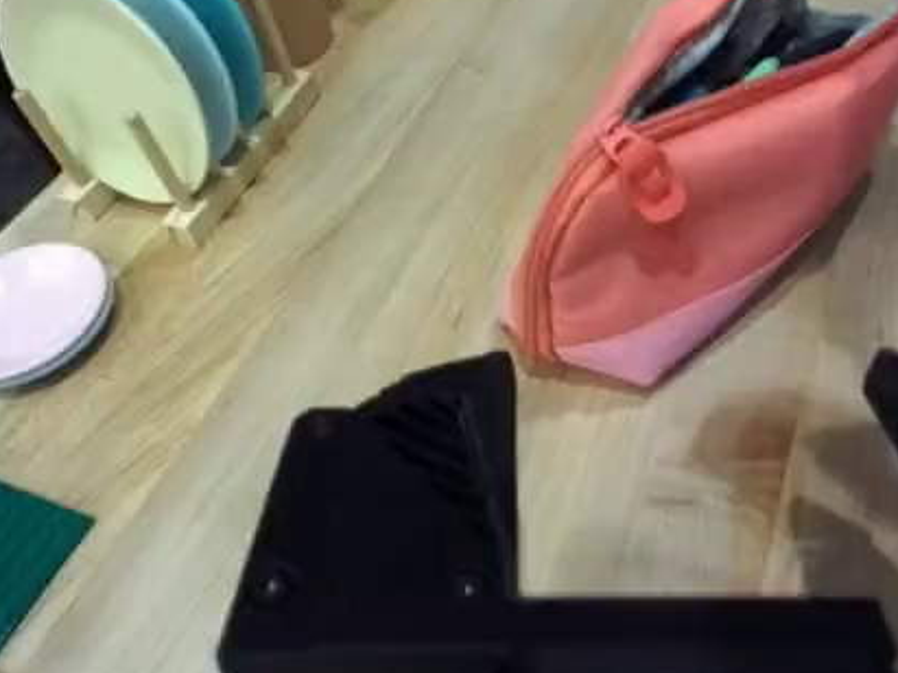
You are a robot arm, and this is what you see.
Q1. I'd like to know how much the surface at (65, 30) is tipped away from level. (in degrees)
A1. 87 degrees.

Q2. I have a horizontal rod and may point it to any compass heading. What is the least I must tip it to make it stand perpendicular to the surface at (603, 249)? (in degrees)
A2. 11 degrees.

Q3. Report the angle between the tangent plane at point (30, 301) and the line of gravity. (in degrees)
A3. 84 degrees.

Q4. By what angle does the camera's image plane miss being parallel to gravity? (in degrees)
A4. 52 degrees.

